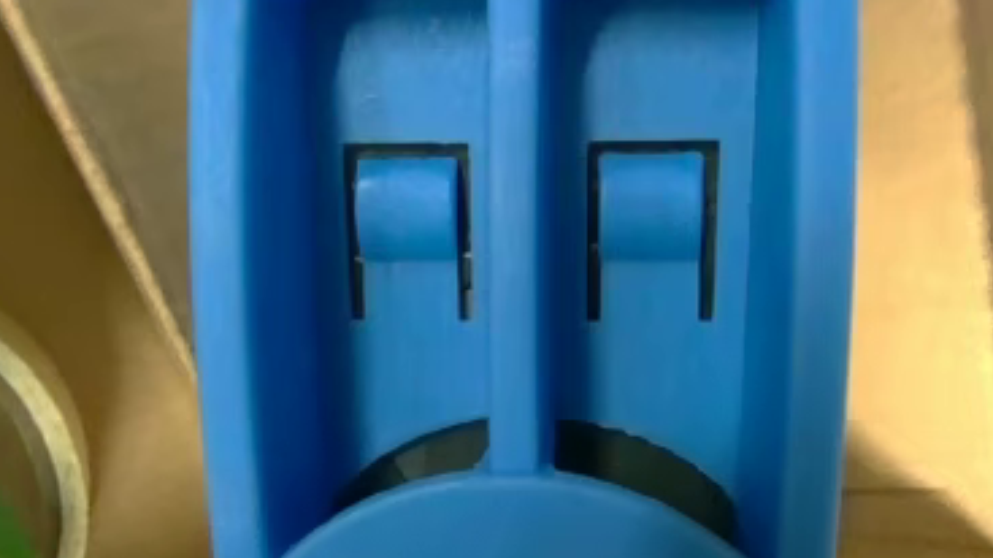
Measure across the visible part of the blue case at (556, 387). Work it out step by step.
Physical size ≈ 5.0 cm
Endpoints: (201, 387), (842, 387)
Size in pixels = 842 - 201 = 641 px
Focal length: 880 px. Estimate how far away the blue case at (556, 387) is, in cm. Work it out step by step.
Depth = focal length × physical size / size in pixels = 880 × 5.0 / 641 = 6.9 cm
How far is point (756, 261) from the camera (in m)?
0.07
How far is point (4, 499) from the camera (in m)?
0.17
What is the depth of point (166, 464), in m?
0.18
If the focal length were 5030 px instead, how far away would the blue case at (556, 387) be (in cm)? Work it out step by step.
Depth = focal length × physical size / size in pixels = 5030 × 5.0 / 641 = 39.2 cm
